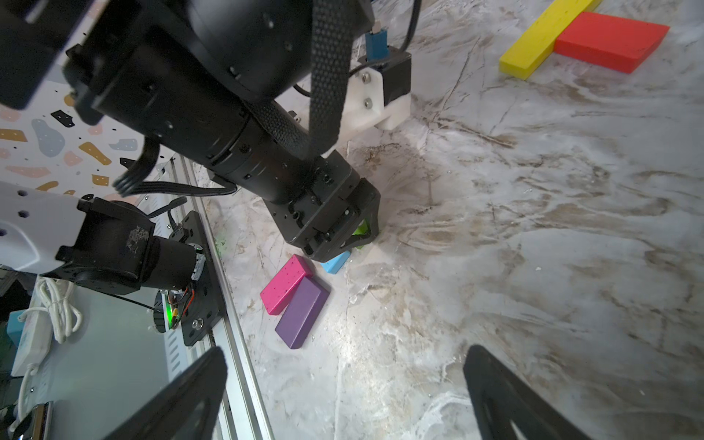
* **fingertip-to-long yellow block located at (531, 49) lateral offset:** Right by 165mm
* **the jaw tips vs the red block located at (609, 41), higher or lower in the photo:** Lower
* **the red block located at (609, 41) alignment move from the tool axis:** Right by 206mm, then up by 117mm
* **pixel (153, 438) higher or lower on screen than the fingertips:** Lower
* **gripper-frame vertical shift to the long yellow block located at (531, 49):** Up by 116mm
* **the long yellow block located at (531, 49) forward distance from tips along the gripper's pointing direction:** 202mm
